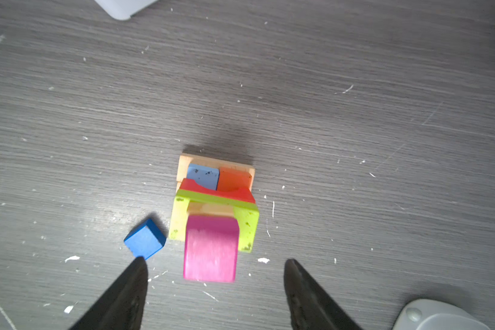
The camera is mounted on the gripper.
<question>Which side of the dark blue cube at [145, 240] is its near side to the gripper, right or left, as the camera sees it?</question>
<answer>right</answer>
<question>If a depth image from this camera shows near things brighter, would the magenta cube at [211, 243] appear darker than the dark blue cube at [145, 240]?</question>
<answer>no</answer>
